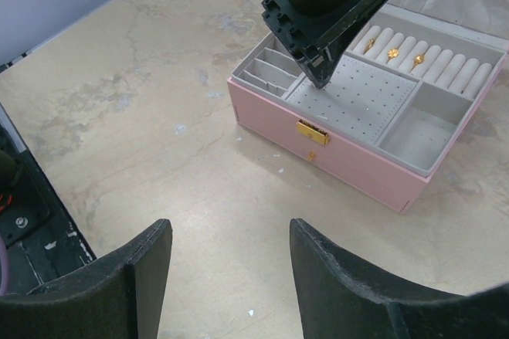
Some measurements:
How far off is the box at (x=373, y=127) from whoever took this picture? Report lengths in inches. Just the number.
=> 12.6
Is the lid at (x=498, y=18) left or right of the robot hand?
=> right
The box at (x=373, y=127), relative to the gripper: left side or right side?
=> right
